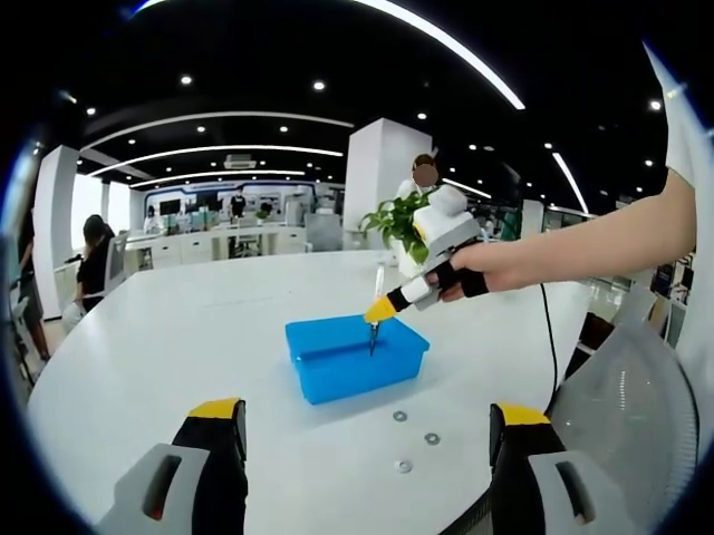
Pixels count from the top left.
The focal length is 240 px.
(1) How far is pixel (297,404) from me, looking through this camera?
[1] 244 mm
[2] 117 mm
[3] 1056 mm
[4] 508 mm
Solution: 1
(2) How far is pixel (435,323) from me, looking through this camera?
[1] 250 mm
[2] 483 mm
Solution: 2
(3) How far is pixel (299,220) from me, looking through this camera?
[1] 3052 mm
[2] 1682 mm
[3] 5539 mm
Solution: 1
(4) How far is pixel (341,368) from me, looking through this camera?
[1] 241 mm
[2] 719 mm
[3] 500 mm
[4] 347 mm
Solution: 1
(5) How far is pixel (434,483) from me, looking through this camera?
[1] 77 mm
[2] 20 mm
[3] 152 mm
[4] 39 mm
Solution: 3
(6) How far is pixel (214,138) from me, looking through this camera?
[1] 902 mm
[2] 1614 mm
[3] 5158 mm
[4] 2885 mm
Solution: 4
